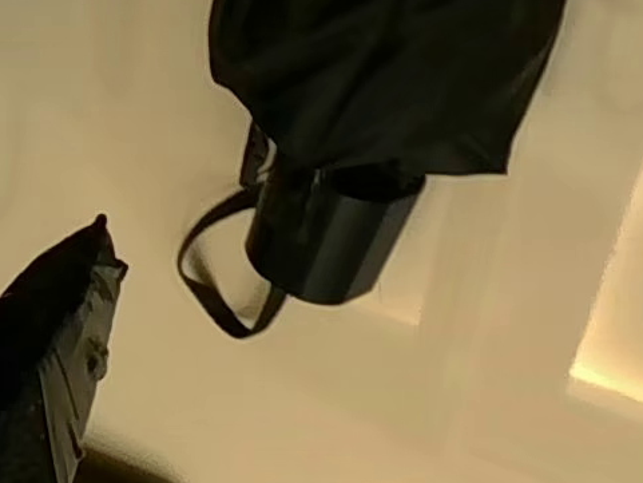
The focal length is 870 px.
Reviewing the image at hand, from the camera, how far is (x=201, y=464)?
31.3 cm

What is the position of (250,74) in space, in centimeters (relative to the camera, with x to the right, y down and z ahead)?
(-1.3, -3.1, 16.4)

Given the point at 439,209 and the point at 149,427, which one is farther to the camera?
the point at 149,427

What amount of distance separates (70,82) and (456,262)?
0.124 m

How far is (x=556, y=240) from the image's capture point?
0.229 m

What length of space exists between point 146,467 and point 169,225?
10.8cm

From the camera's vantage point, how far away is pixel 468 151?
0.180 m

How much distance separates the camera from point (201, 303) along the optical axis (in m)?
0.270

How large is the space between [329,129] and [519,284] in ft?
0.305

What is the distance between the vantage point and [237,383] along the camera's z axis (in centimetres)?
29.0

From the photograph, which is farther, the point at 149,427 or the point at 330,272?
the point at 149,427

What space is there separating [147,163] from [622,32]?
0.137 metres

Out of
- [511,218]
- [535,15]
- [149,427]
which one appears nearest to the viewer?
[535,15]

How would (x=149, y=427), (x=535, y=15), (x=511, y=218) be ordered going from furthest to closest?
(x=149, y=427)
(x=511, y=218)
(x=535, y=15)

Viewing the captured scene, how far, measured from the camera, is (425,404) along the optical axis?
267 millimetres

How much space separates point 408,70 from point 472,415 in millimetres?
135

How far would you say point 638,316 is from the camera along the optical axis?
23.0cm

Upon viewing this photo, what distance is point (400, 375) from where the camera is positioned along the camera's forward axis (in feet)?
0.869

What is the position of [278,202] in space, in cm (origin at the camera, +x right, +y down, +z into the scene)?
(-0.9, -0.9, 20.3)

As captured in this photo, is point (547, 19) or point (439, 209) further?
point (439, 209)

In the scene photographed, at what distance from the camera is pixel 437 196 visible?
0.235 meters

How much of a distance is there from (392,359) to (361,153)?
4.09 inches

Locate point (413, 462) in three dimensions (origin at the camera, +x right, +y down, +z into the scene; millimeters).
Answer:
(31, 72, 278)
